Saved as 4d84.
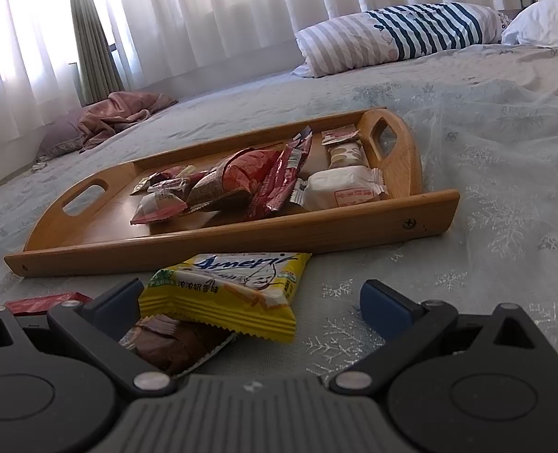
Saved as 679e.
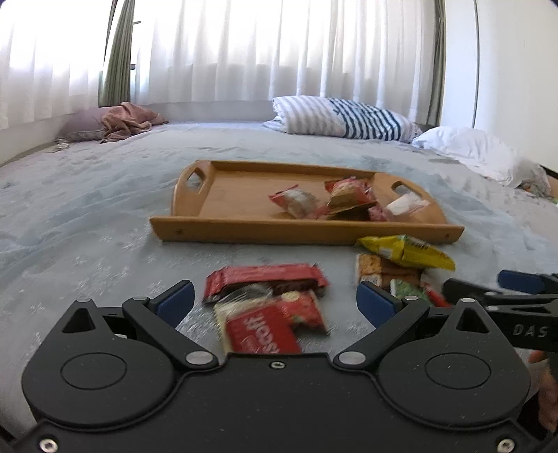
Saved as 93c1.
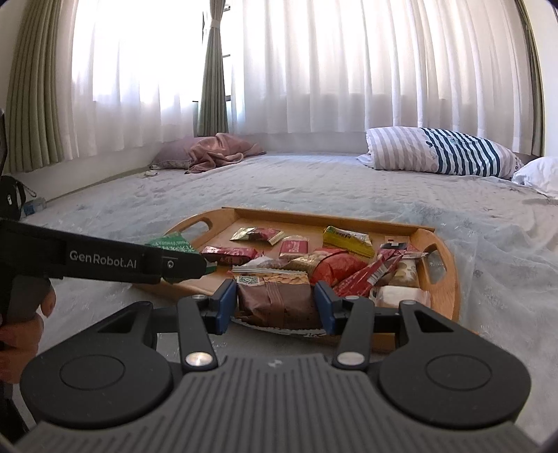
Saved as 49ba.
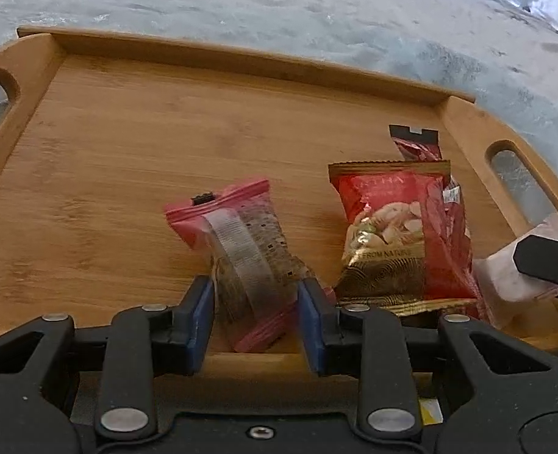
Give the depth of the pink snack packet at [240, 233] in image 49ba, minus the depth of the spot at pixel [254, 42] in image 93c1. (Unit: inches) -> -53.4
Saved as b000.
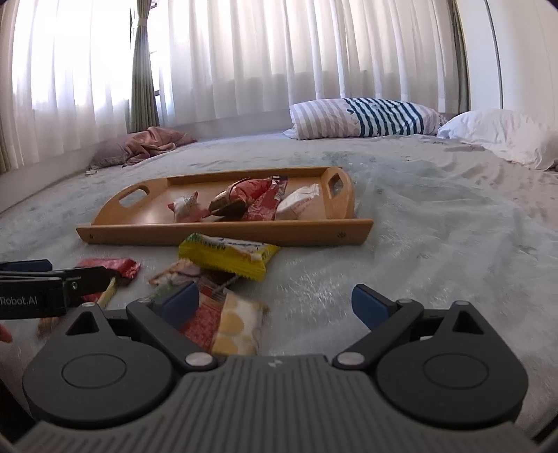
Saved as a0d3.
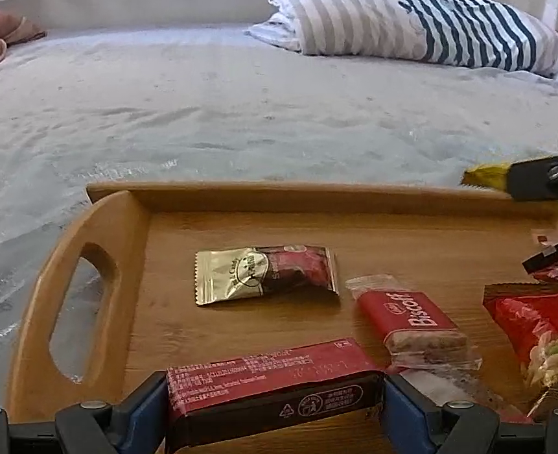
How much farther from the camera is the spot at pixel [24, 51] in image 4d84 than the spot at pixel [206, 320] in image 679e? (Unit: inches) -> 35.3
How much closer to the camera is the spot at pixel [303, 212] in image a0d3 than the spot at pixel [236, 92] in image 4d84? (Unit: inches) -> 36.7
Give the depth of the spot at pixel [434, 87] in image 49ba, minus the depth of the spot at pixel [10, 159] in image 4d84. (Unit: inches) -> -28.2
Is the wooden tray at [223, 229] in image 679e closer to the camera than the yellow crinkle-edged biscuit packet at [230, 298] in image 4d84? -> no
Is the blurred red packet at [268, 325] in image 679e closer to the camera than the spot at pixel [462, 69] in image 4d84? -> yes
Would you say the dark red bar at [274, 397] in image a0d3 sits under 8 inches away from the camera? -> yes
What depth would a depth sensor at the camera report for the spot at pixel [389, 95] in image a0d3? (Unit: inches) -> 28.7
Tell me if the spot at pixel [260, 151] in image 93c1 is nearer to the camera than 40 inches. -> no
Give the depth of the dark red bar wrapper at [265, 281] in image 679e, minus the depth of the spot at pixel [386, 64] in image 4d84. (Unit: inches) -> -33.6
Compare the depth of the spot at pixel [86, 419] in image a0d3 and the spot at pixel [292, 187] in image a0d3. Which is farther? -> spot at pixel [292, 187] in image a0d3
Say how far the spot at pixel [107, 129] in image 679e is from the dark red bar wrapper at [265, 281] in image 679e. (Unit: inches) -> 44.4
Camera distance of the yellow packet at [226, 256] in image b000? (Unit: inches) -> 7.4
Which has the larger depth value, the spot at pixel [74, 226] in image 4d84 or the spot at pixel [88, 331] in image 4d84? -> spot at pixel [74, 226] in image 4d84
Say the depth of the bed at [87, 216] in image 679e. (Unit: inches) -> 10.1
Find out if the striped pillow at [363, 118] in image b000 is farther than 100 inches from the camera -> no
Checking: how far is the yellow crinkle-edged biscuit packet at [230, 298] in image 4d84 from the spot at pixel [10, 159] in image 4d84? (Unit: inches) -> 57.1
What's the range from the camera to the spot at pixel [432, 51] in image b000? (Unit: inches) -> 51.2
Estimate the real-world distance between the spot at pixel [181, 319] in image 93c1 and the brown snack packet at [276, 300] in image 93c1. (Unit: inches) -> 2.4
